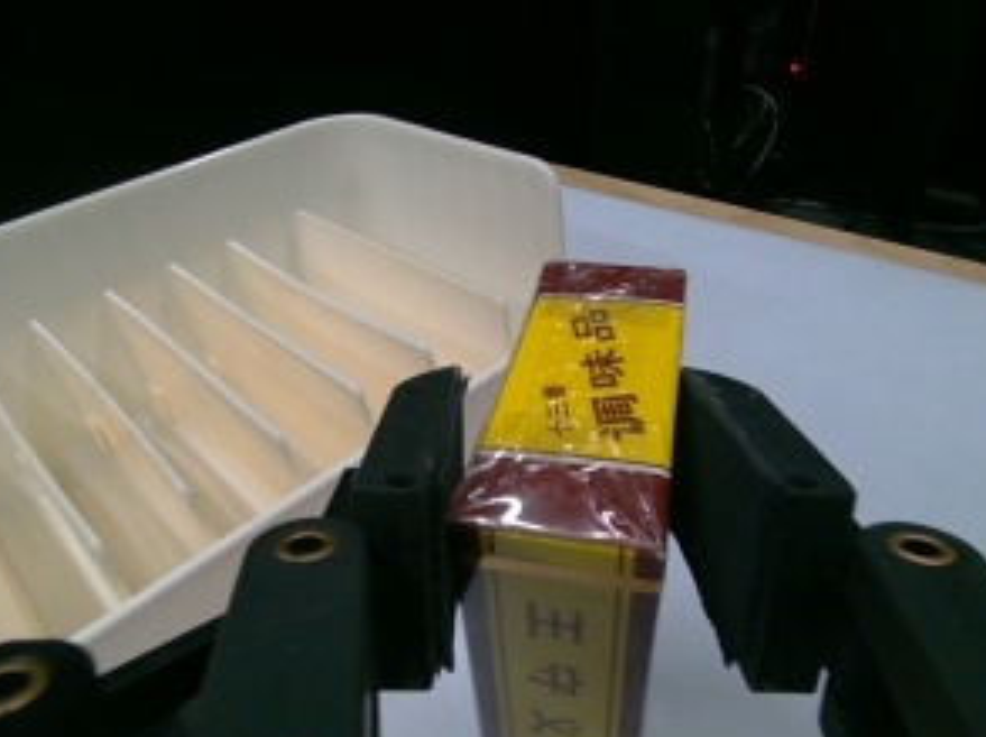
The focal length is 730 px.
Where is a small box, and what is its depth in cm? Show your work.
Location: (570, 506)
Edge pixels: (464, 528), (665, 543)
Apparent size = √((665 − 464)² + (543 − 528)²) = 202 px
Physical size ≈ 2.1 cm
Distance from the camera = focal length × physical size ÷ apparent size = 730 × 2.1 ÷ 202 = 7.6 cm
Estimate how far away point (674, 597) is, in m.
0.213
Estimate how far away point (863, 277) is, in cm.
34.3
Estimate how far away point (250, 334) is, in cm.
23.6
